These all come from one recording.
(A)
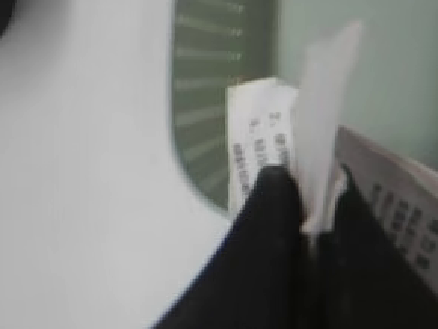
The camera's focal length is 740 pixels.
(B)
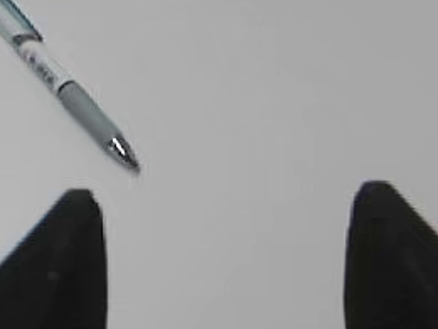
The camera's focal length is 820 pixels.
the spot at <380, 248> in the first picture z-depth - 92 mm
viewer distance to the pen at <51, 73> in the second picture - 393 mm
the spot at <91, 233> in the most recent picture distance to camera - 108 mm
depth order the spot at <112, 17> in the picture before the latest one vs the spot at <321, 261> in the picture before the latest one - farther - The spot at <112, 17> in the picture before the latest one
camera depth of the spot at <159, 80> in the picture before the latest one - 316 mm
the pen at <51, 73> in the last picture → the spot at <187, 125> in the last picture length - 70 mm
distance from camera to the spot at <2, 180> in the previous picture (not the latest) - 332 mm
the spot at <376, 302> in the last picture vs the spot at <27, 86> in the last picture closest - The spot at <376, 302> in the last picture
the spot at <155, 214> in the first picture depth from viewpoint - 322 mm
